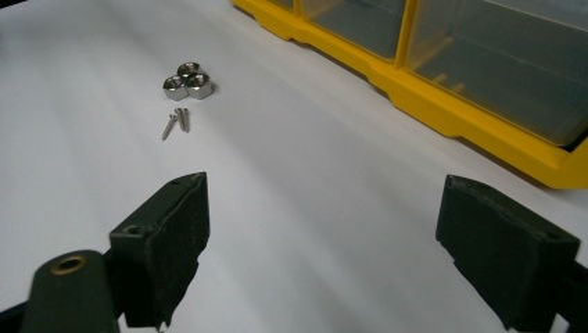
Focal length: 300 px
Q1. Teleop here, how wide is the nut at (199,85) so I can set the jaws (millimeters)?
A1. 21 millimetres

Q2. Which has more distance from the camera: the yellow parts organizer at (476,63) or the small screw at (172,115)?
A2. the small screw

